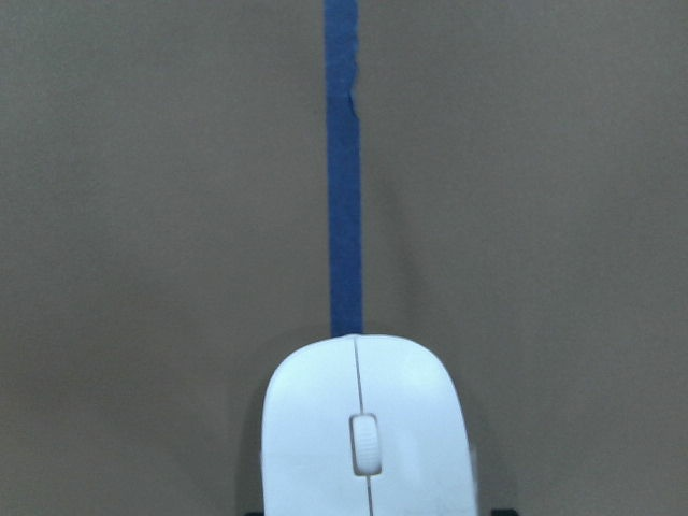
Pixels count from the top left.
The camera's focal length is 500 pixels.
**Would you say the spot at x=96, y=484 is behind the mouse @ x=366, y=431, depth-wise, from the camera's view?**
yep

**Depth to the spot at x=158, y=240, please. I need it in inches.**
I'd estimate 6.1in.

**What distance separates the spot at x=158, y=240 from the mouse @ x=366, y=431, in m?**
Somewhere around 0.085m.

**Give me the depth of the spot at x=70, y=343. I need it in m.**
Close to 0.158m.

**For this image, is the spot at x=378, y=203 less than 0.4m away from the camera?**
yep

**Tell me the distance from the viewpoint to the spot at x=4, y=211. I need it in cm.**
Looks like 15.5cm.

